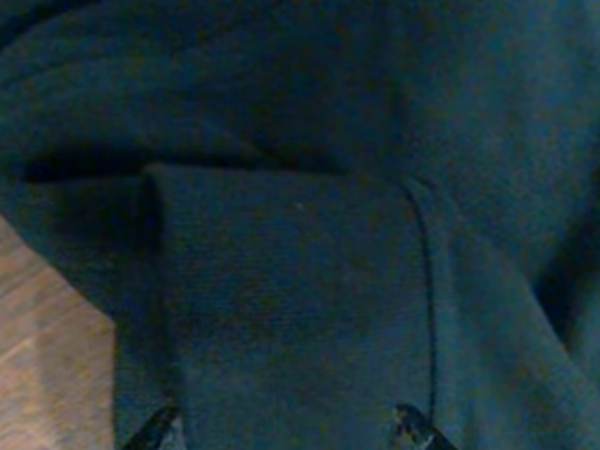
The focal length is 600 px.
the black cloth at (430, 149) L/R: Right
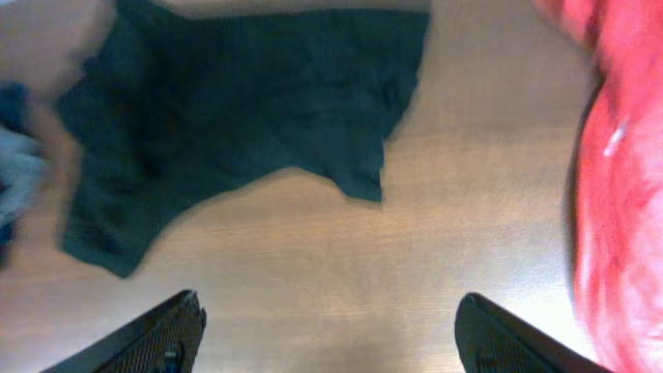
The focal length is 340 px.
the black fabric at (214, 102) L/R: Left
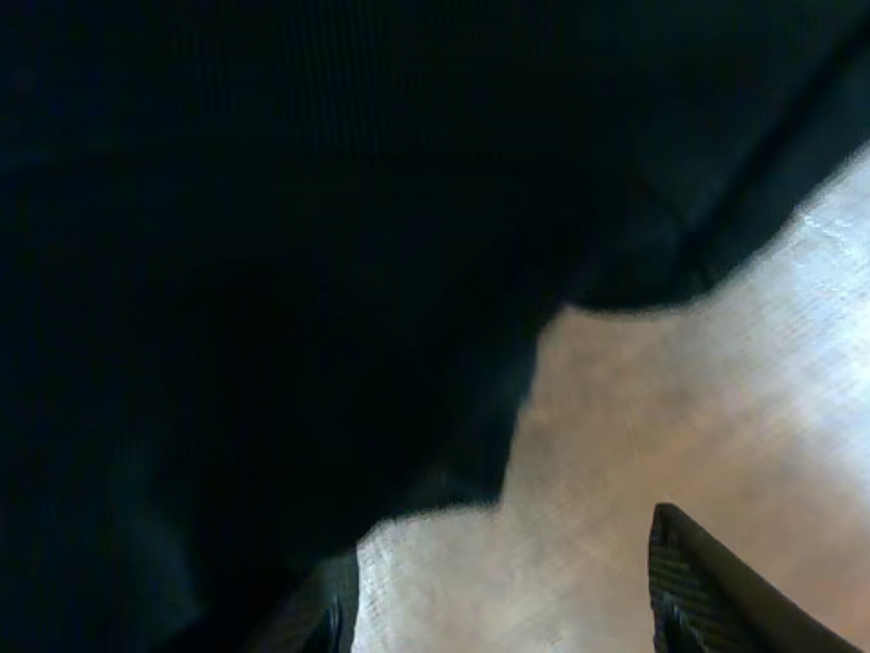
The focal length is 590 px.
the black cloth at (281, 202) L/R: Left
